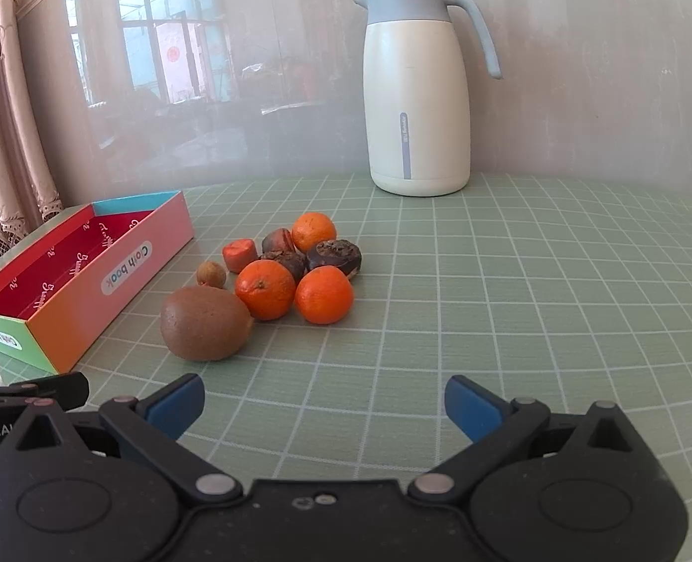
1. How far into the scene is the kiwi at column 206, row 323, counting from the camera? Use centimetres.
21.6 cm
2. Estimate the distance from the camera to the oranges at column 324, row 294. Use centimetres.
24.2 cm
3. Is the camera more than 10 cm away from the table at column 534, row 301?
yes
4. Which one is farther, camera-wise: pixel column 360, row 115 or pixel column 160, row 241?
pixel column 360, row 115
